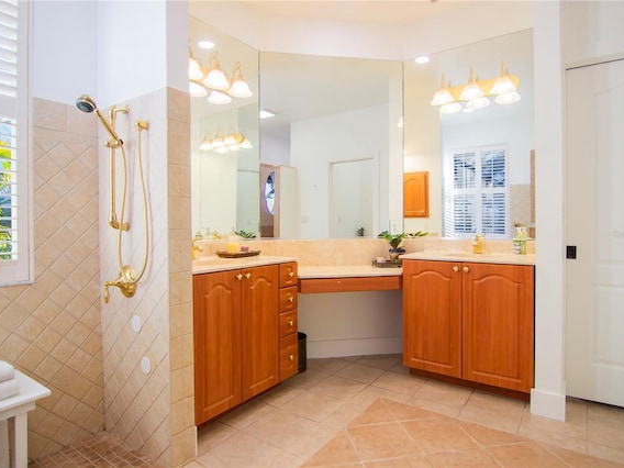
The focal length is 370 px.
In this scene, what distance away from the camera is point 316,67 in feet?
10.8

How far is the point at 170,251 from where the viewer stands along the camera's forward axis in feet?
5.72

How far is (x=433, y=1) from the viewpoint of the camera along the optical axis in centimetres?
303

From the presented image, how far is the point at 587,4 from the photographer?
2322 mm

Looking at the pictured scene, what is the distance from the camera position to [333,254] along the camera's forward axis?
3316mm

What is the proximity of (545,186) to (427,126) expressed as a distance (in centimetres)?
130

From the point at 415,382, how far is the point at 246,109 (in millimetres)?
2541

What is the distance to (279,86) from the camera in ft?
10.6

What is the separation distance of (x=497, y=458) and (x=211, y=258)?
81.0 inches

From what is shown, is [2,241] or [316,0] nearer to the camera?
[2,241]

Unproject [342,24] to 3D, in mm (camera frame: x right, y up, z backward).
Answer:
(261, 1830, -3258)

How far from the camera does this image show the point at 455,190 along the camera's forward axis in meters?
3.24

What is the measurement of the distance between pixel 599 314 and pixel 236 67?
310cm

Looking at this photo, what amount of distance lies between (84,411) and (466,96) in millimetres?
3543

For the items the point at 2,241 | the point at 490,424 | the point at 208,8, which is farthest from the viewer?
the point at 208,8

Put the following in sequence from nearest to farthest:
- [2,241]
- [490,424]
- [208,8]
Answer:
1. [2,241]
2. [490,424]
3. [208,8]

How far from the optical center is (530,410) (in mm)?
2383

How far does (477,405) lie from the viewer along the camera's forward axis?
2.46 meters

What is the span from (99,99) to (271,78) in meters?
1.51

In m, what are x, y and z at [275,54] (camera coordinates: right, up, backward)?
(-0.32, 1.53, -3.16)

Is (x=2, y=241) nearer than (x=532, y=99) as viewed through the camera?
Yes

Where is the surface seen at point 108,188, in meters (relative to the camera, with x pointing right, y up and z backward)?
(-1.14, 0.25, -2.03)

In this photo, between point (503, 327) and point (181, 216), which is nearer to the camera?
point (181, 216)
